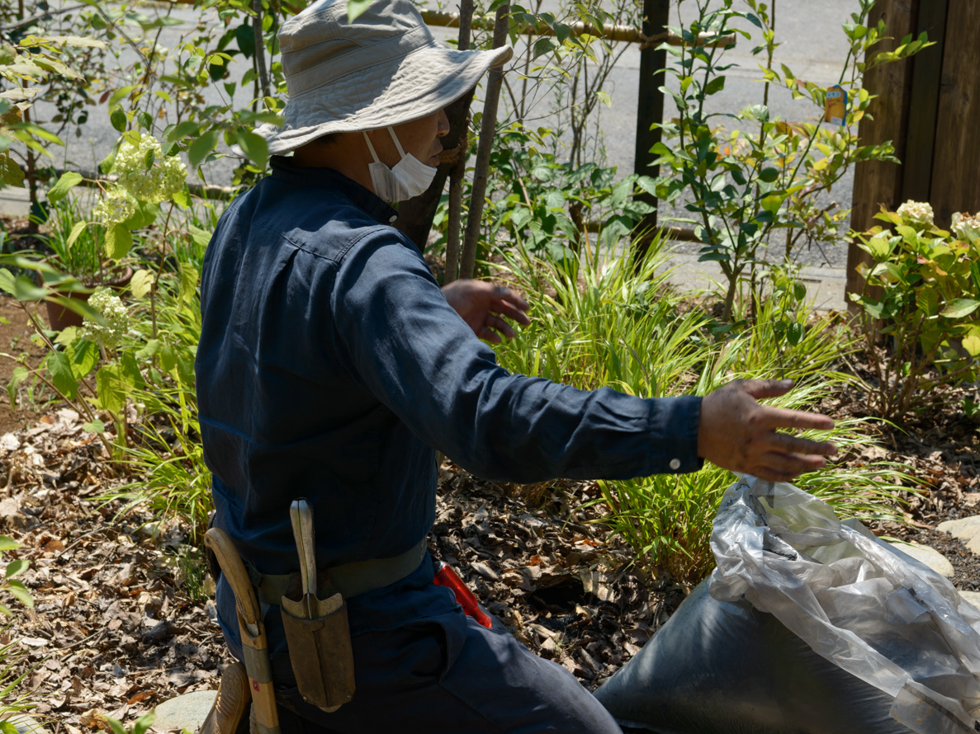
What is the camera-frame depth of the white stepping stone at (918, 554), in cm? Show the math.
Edges: (886, 538), (951, 578)
True size across the view: about 20.8 cm
Apparent size = sqrt((951 - 886)^2 + (578 - 538)^2) = 76 px
Focal length: about 1300 px
Distance from the camera = focal length * true size / apparent size = 1300 * 20.8 / 76 = 355.8 cm
